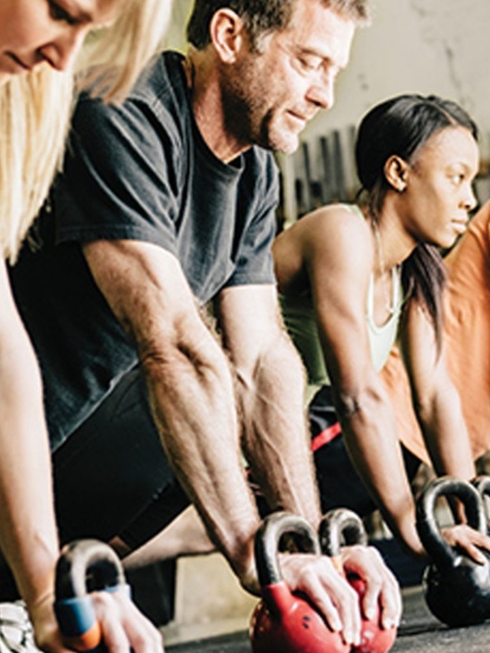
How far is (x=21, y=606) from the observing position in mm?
3014

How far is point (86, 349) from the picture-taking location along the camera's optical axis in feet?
7.06

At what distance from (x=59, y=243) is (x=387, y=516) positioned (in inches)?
37.4

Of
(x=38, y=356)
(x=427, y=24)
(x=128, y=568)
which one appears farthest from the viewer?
(x=427, y=24)

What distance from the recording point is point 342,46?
7.29 ft

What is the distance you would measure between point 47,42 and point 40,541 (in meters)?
0.52

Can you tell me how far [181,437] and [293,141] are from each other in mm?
636

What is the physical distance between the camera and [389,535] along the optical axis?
581cm

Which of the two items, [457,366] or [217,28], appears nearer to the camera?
[217,28]

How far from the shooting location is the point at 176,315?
1.88 m

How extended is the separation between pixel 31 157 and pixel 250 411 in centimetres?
97

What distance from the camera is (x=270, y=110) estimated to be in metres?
2.19

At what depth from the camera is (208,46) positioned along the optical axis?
2.24 meters

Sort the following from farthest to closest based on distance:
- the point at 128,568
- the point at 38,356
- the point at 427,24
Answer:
1. the point at 427,24
2. the point at 128,568
3. the point at 38,356

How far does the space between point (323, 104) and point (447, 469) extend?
122 cm

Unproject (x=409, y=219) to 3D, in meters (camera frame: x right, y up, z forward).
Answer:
(0.38, 0.25, 2.96)

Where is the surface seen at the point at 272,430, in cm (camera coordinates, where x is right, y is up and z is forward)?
(5, -18, 229)

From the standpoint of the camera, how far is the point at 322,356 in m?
2.90

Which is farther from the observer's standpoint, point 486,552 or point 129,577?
point 129,577

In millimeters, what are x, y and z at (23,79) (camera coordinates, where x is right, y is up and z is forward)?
(-248, 276, 1430)

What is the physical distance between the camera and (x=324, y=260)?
266 cm

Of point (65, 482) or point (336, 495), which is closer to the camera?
point (65, 482)

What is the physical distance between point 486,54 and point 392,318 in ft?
11.3
